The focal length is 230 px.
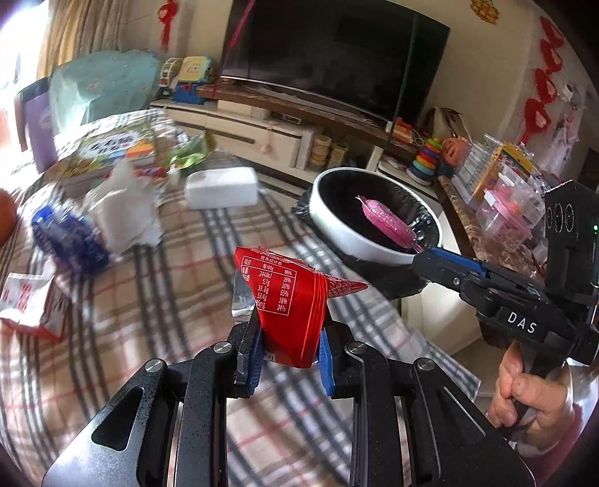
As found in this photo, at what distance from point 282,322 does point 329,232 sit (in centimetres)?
18.2

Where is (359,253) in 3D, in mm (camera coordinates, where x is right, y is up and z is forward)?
(77, -8, 243)

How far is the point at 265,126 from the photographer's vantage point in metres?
1.079

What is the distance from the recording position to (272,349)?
95 millimetres

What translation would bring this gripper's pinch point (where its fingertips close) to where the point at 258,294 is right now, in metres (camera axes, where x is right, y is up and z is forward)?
(-0.012, 0.014, -0.034)

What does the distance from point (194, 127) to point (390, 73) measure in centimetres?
115.8

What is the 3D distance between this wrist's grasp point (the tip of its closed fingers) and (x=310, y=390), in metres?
0.075

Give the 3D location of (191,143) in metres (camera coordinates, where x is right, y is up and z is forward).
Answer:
(-0.149, 0.157, 0.307)

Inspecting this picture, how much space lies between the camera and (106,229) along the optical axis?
0.139m

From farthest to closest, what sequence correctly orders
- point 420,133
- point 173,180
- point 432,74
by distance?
point 420,133, point 432,74, point 173,180

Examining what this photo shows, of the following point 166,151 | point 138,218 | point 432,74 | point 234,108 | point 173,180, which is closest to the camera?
point 138,218

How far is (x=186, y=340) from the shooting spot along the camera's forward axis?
152 mm

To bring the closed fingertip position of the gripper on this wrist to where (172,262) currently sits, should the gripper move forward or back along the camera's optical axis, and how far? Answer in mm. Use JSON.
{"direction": "forward", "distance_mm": 62}

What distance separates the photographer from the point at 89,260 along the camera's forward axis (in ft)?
0.476

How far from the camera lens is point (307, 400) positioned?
0.141 meters

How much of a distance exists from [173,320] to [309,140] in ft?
3.635

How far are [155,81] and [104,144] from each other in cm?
146.5

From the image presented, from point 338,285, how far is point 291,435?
11.3cm

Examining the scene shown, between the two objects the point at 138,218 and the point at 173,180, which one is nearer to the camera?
the point at 138,218

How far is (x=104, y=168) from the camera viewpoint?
235 millimetres

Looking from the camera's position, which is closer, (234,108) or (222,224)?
(222,224)

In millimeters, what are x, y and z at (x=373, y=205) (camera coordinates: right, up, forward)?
(66, 32, 169)

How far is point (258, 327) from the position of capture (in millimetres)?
93

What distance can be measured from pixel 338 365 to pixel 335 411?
0.105 metres

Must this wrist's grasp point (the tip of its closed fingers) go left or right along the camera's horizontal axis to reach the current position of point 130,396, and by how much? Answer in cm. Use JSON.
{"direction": "left", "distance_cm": 5.0}

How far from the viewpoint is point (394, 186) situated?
36.5cm

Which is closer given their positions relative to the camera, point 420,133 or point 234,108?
point 420,133
